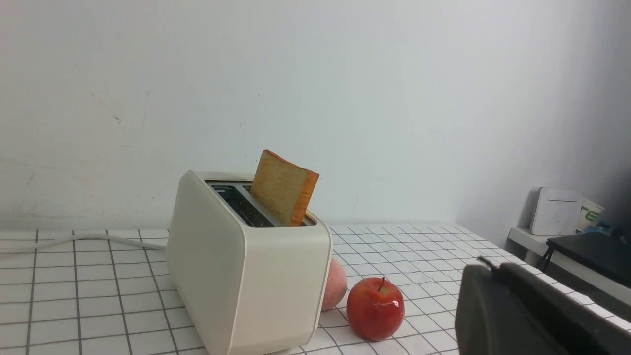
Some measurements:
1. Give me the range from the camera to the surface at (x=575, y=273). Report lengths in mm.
The distance between the lens and the surface at (x=575, y=273) is 1164 millimetres.
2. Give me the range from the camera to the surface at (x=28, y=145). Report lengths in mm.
The distance between the lens and the surface at (x=28, y=145) is 674 millimetres.
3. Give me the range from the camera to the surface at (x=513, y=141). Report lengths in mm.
The distance between the lens and the surface at (x=513, y=141) is 1186 millimetres.
